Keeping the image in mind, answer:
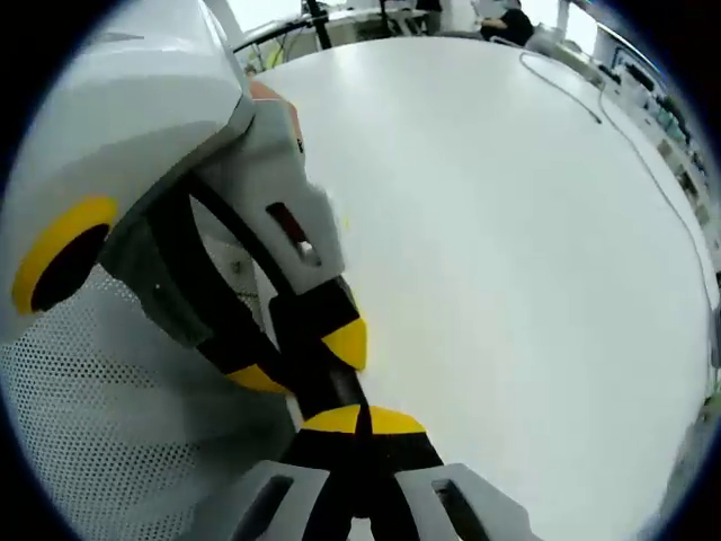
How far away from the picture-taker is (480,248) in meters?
0.15

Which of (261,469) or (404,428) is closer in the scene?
(261,469)

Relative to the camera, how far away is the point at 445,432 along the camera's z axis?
11.8 centimetres

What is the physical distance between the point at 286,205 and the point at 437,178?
5.93 inches

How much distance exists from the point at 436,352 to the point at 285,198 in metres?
0.12

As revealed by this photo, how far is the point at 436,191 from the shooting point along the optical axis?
168 millimetres

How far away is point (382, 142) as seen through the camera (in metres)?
0.19

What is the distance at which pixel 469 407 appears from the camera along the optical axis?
0.12m

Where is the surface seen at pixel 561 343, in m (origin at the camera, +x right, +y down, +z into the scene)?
(0.139, 0.037, 0.119)

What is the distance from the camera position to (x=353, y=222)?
16.8 centimetres

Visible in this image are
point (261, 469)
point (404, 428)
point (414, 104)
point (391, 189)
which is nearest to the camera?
point (261, 469)

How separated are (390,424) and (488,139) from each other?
0.26m

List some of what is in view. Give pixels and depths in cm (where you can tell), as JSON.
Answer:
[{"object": "bench", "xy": [507, 282], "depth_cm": 13.9}, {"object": "cable", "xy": [631, 147]}, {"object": "remote", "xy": [327, 378], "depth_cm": 12.3}]

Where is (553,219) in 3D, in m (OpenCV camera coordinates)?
(0.163, -0.060, 0.146)

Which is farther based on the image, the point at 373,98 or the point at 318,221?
the point at 373,98

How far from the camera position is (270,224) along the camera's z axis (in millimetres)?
67

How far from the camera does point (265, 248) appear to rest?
0.07 meters

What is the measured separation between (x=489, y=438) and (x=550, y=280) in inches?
4.63
